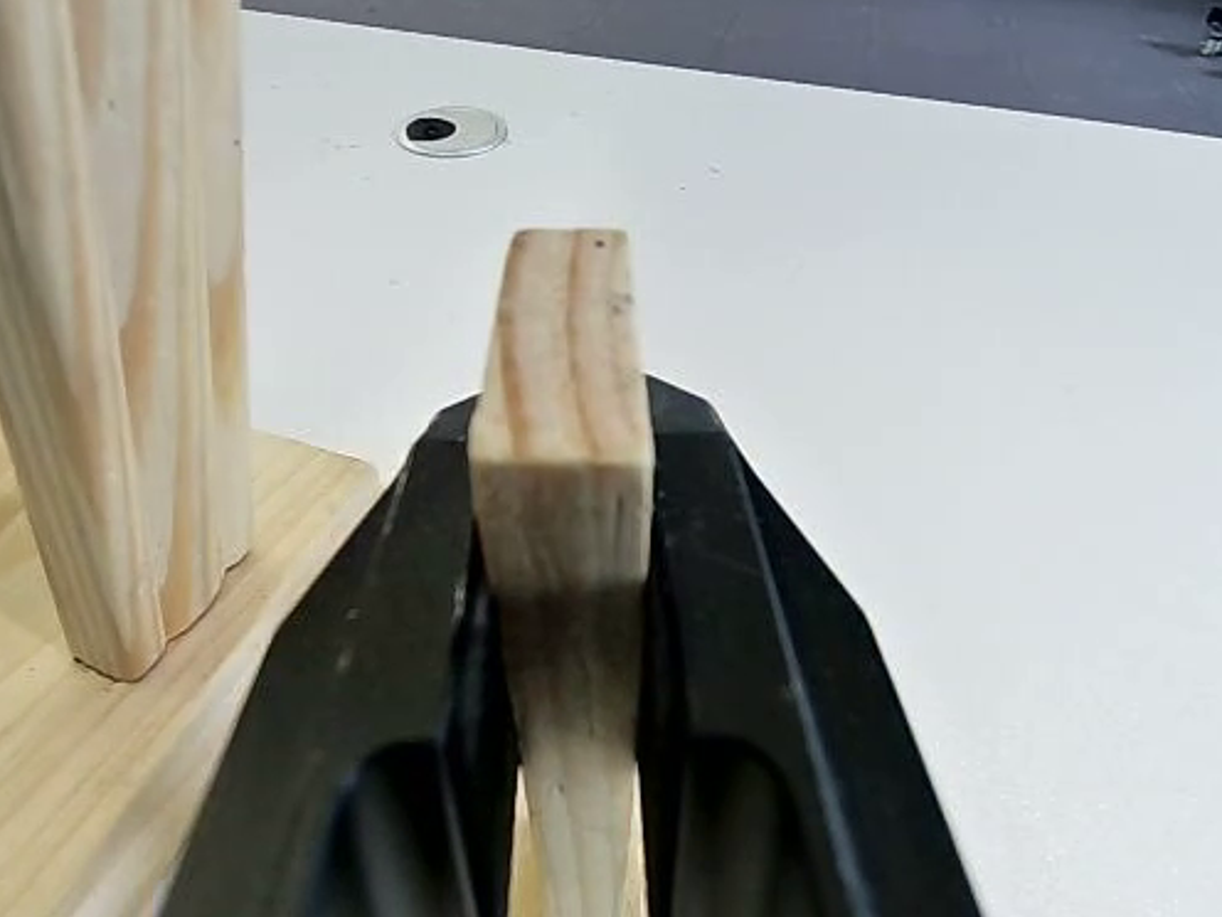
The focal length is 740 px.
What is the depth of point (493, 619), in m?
0.06
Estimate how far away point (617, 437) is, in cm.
5.8
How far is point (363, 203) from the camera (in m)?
0.31
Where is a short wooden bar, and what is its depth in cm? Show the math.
Position in the image: (565, 405)
Opposite edges: (486, 574), (646, 574)
Apparent span = 646 - 486 = 160 px
Physical span: about 1.3 cm
Depth = focal length * physical span / apparent span = 740 * 1.3 / 160 = 6.0 cm
